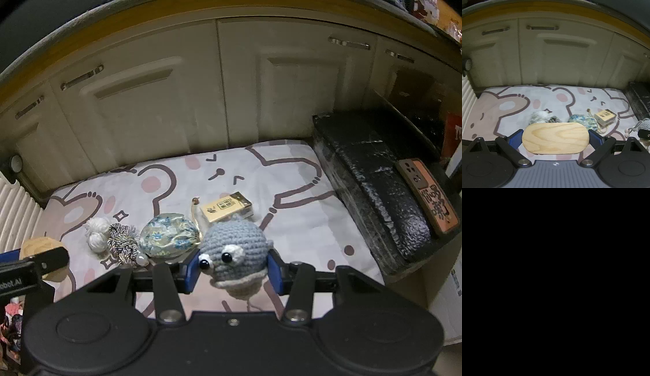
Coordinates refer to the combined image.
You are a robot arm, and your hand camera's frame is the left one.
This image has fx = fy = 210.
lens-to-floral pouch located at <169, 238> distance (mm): 309
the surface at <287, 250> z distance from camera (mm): 321
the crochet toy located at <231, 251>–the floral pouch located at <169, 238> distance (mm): 219
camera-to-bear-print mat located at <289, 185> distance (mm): 407
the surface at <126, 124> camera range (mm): 395
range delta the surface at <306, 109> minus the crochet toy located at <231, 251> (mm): 323
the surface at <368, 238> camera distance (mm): 307
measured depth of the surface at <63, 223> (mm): 389
